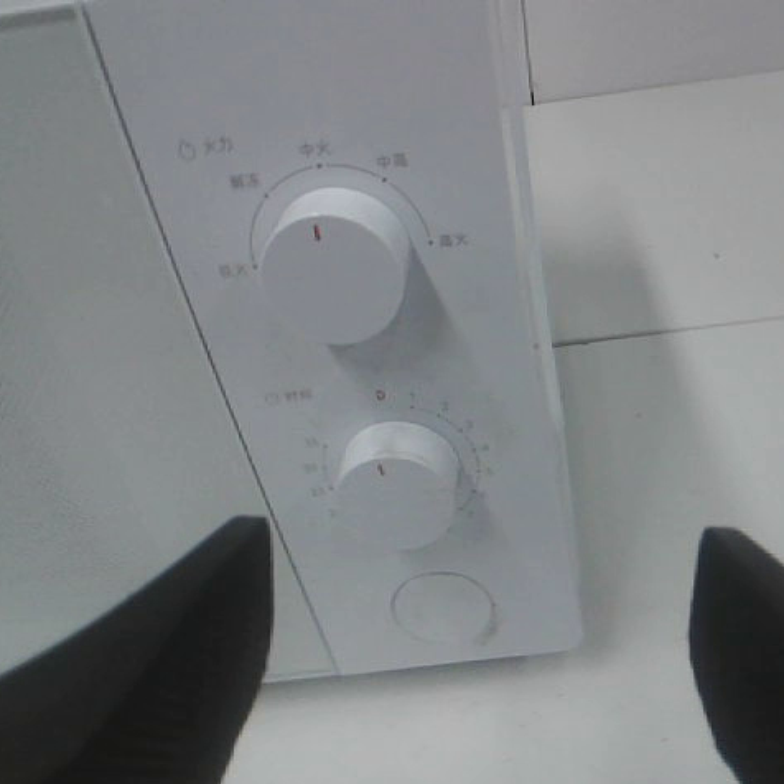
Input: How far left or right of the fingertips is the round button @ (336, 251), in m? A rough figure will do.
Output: 0.04m to the left, roughly.
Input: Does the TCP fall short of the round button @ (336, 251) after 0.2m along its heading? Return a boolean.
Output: False
